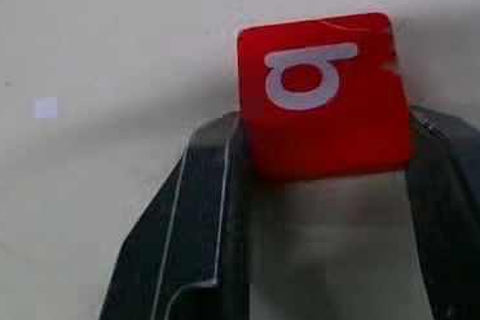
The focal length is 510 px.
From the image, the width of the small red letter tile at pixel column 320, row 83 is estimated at 3 centimeters.
